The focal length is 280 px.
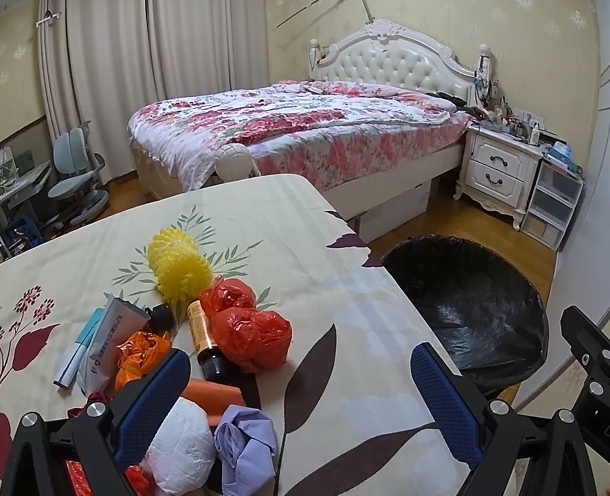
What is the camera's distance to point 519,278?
35.2 cm

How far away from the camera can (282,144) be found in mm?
752

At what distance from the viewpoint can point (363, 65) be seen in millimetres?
2200

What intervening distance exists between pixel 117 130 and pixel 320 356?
9.759 ft

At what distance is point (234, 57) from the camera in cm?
257.2

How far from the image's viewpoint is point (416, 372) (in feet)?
0.336

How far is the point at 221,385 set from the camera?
152 millimetres

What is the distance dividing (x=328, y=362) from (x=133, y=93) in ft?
9.854

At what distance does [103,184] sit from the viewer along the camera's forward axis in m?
2.250

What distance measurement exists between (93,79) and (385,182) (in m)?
2.725

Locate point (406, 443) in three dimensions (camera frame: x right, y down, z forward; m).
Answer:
(0.067, 0.123, 0.139)

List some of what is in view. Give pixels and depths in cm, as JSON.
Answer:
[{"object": "white paper ball", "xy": [181, 449], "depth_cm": 10.6}, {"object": "floral tablecloth", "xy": [341, 293], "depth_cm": 24.8}, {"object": "tube", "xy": [106, 348], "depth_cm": 15.4}, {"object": "orange wrapper", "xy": [138, 357], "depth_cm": 14.9}, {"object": "marker", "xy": [76, 355], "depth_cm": 17.0}, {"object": "white nightstand", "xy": [500, 170], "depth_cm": 143.6}]

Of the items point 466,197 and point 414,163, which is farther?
point 466,197

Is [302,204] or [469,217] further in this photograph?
[469,217]

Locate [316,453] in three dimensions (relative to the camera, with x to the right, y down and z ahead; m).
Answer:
(0.008, 0.123, 0.136)

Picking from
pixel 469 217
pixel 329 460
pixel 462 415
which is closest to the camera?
pixel 462 415

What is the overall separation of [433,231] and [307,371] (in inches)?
58.80

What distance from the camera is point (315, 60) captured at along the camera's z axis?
2.593 metres
